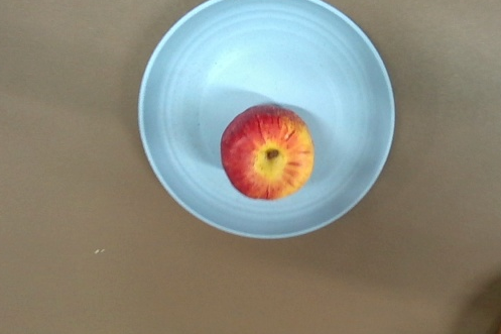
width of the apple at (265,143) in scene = 66 mm
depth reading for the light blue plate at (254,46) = 297 mm
